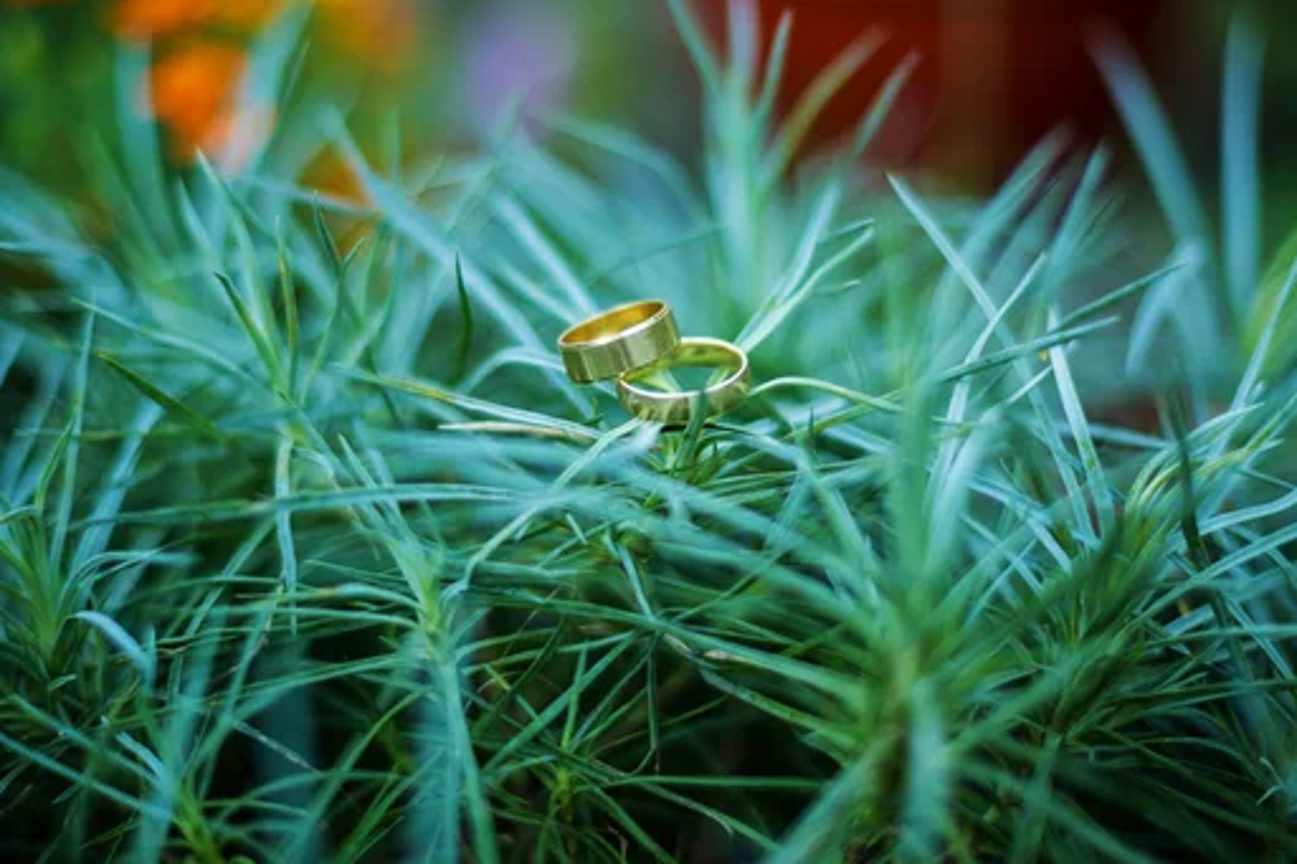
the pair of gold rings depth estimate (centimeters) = 36.2
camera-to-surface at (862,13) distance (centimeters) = 77.9
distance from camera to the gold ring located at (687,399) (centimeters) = 34.9
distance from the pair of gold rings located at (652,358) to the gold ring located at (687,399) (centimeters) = 1.5
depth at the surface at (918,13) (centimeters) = 77.7
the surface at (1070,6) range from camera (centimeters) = 77.0
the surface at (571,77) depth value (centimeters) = 86.9
